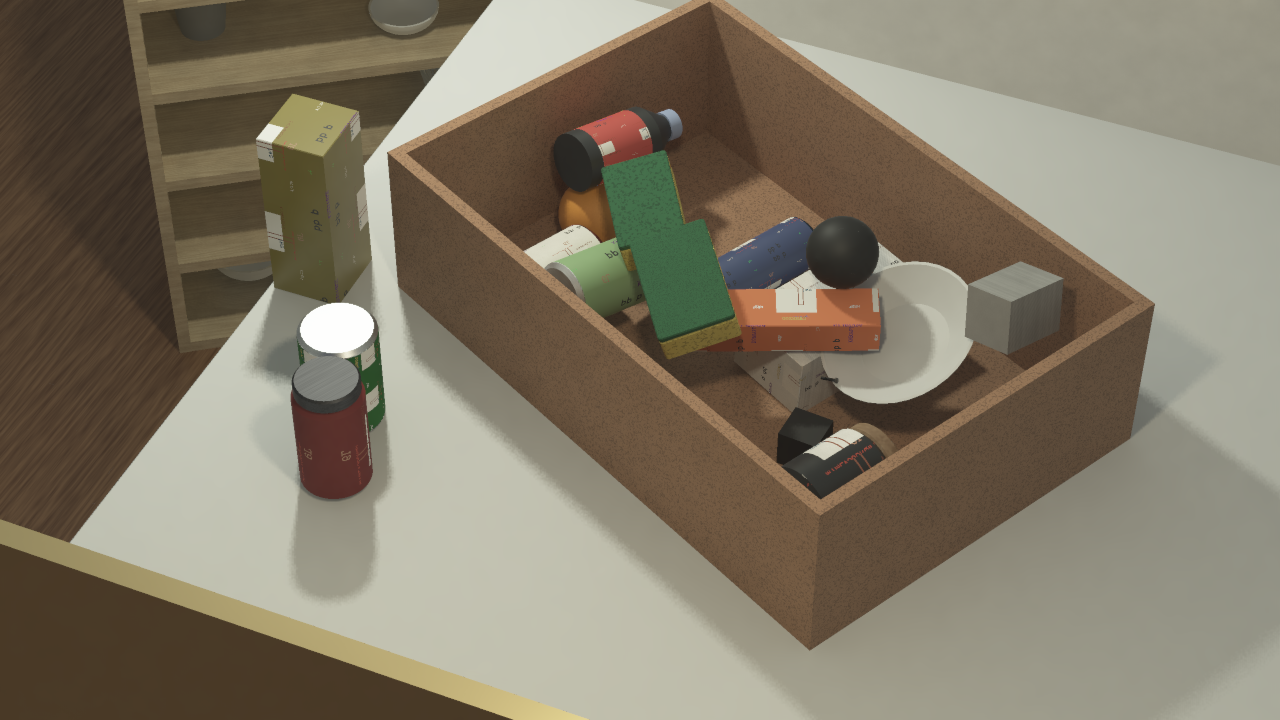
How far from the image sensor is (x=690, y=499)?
92.56 inches

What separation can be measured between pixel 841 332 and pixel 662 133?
316mm

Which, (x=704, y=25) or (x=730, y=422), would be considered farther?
(x=704, y=25)

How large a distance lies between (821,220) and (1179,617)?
1.946ft

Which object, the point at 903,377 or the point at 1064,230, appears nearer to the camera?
the point at 903,377

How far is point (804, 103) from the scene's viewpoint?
8.655ft

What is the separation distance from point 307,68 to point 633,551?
1413mm

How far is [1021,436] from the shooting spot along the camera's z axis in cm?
234.2

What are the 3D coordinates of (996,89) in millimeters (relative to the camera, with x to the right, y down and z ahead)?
(378, -287, 2854)

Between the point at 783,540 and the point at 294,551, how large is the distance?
0.45 m

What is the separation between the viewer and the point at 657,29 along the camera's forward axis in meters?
2.66

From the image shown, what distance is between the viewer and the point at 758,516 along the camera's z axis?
226.7 cm

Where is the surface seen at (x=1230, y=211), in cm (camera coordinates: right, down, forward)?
(59.7, -15.0, 272.0)

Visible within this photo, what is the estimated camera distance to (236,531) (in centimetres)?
240.1

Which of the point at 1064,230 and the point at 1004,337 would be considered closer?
the point at 1004,337

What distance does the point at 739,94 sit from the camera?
8.933 feet

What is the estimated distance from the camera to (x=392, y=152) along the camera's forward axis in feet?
8.26

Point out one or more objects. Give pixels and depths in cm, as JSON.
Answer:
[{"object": "sponge", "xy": [642, 200], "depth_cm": 249.6}, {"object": "bottle", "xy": [612, 144], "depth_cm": 258.6}]
